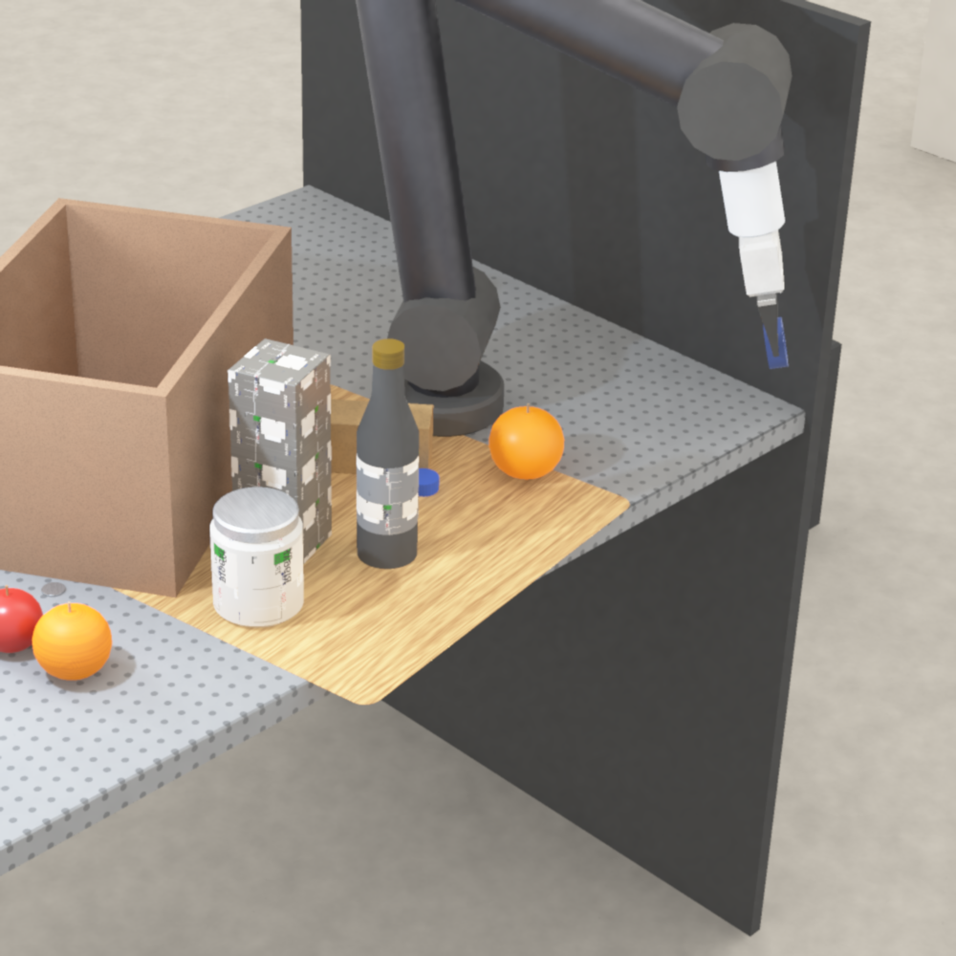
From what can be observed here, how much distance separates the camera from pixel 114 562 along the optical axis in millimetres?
2135

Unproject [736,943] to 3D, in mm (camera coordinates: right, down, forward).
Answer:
(332, 597, 2871)

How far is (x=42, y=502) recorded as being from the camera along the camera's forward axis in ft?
6.951

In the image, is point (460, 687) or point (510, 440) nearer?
point (510, 440)

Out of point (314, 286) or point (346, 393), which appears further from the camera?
point (314, 286)

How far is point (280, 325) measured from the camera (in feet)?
7.728

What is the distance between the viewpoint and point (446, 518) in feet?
7.461

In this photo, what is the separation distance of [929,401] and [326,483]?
85.14 inches

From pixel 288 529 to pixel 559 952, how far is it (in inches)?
39.58

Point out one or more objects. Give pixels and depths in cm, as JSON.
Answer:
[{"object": "bottle", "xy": [387, 467], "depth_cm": 213.1}, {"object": "jar", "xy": [257, 557], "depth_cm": 205.3}]

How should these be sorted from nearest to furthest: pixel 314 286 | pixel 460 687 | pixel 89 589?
pixel 89 589, pixel 314 286, pixel 460 687

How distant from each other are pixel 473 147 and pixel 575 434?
1.554ft

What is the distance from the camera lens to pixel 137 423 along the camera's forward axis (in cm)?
204.8

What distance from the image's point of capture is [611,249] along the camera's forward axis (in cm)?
261.6

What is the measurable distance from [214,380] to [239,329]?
79 mm

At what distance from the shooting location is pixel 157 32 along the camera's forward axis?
18.609ft

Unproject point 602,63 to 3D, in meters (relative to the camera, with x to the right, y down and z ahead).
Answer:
(0.123, -0.408, 2.199)

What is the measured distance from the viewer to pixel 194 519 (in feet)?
7.090
